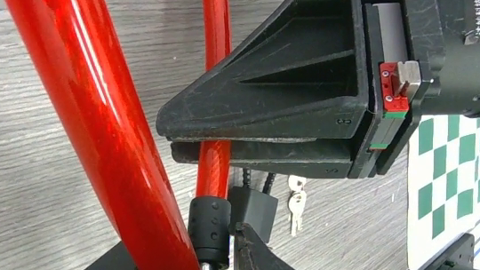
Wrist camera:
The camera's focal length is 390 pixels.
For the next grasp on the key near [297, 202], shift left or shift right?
Right
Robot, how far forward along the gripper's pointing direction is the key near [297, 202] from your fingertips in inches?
About 3.7 inches
